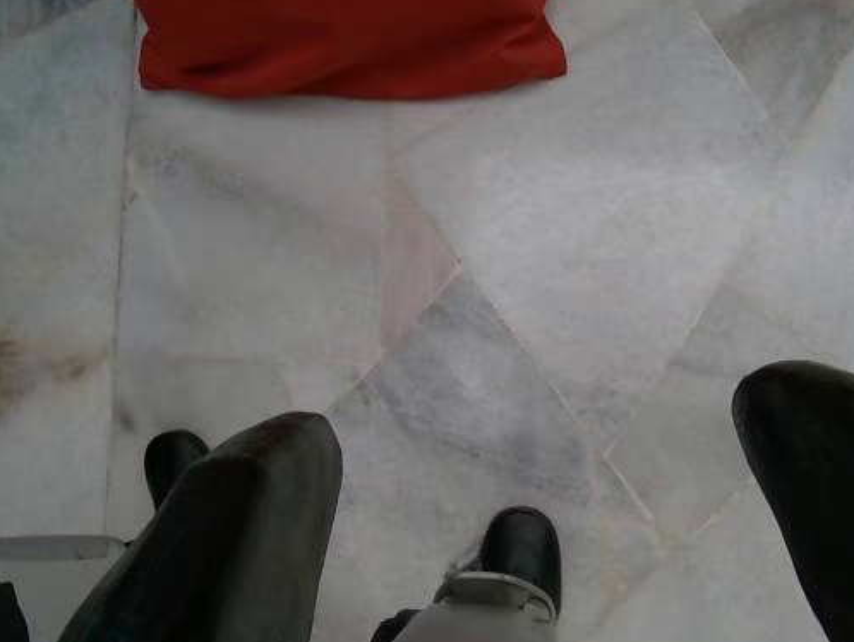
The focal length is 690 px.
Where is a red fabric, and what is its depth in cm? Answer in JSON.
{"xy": [366, 40], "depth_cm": 56.5}
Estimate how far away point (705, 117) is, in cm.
60.4
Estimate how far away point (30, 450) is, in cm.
70.6
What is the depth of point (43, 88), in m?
0.696
